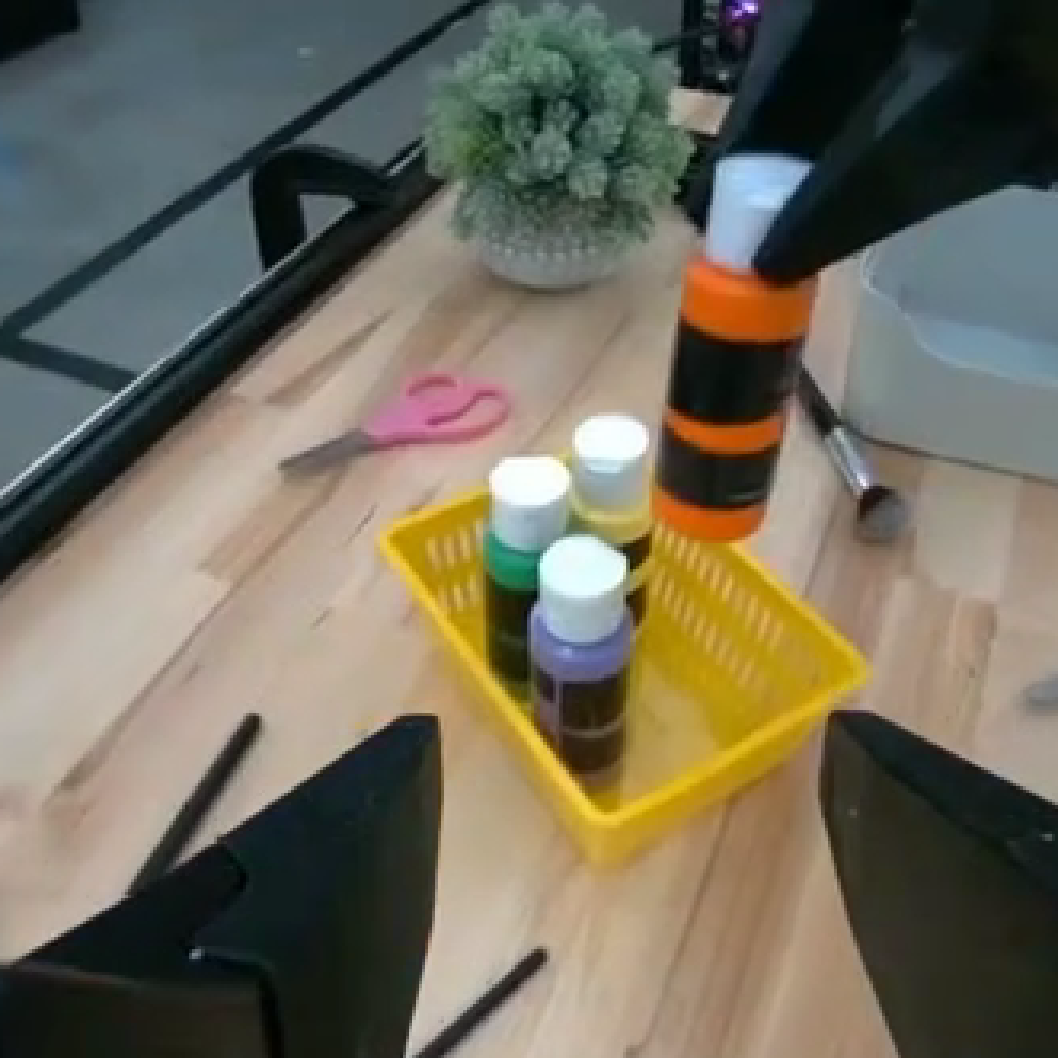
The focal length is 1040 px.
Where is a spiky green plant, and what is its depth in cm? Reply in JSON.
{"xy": [564, 148], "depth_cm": 51.5}
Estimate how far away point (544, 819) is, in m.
0.37
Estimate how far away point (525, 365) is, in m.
0.56
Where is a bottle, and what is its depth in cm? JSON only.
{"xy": [743, 330], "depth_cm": 25.0}
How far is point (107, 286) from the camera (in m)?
2.32
